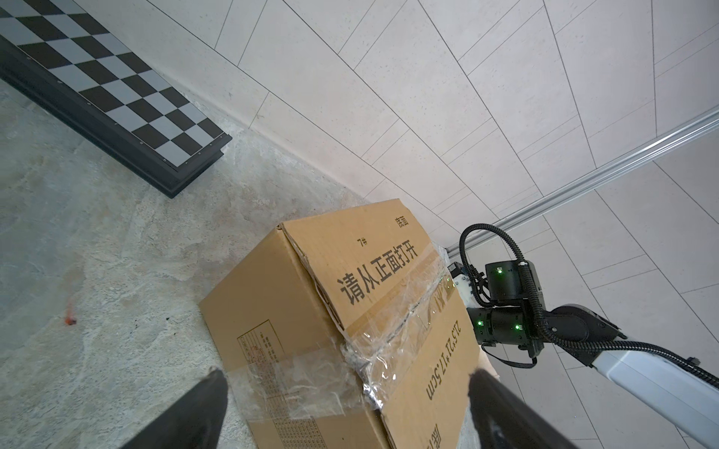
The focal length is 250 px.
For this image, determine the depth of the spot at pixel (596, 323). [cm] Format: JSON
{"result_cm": 33}
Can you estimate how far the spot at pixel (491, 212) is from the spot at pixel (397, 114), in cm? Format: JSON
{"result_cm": 51}
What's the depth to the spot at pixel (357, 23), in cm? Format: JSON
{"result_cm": 40}
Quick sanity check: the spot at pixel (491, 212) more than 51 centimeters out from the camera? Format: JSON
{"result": true}
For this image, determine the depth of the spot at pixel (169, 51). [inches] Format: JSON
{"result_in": 16}
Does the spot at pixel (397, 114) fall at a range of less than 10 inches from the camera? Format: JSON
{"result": false}
